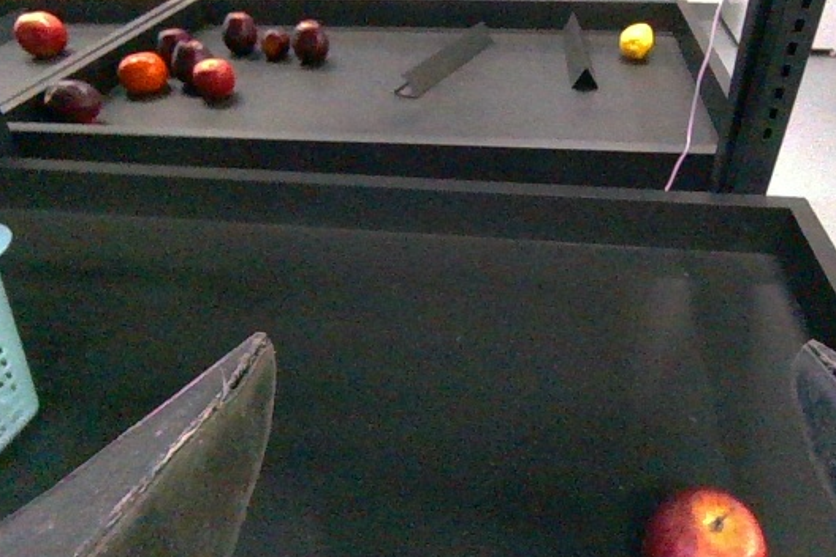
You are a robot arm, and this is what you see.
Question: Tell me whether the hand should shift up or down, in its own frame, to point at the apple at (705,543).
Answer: Down.

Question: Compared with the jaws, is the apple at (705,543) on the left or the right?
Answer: Right.

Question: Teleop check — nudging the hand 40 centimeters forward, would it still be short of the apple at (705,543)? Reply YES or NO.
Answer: NO.

